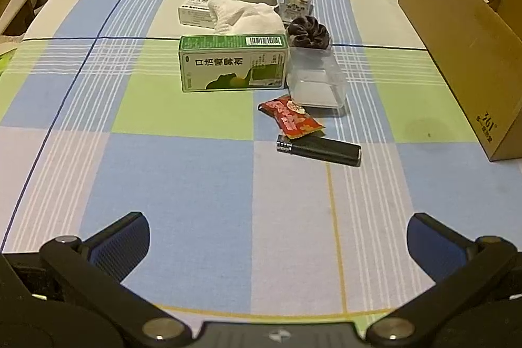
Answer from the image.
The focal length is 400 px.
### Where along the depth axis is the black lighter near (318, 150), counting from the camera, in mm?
371 mm.

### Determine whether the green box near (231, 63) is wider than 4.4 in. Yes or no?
No.

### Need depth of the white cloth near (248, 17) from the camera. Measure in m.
0.453 m.

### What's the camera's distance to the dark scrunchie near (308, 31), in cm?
47.2 cm.

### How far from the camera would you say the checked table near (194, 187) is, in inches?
13.4 in.

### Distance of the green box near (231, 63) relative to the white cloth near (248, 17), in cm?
7.7 cm.

